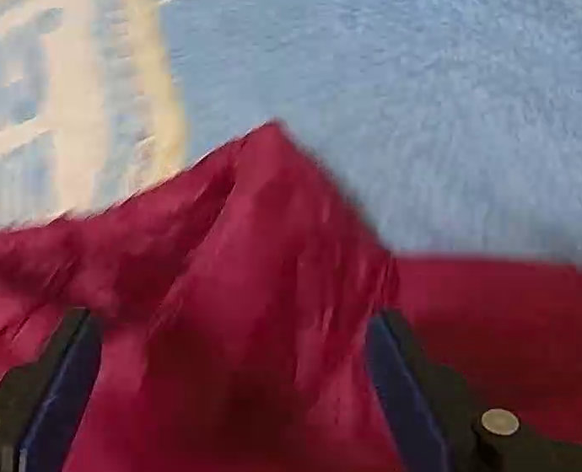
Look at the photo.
In this picture, how far from the camera is the surface at (326, 351)?

~6.6 in

In this picture, how far from the camera is the surface at (449, 60)?

~8.4 in

In this picture, how far from the camera is the surface at (317, 112)?

~8.8 in

In this picture, how far from the camera is the jacket at (268, 445)?

~6.4 in

